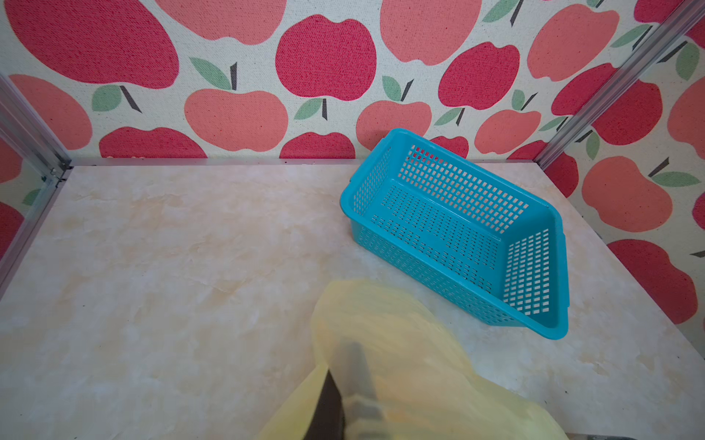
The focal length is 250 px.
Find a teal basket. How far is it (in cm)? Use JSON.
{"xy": [451, 223], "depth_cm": 53.3}
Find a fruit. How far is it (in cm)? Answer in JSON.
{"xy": [424, 29], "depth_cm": 44.6}
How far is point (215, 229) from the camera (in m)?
0.427
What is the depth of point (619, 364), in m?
0.425
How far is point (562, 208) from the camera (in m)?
0.642
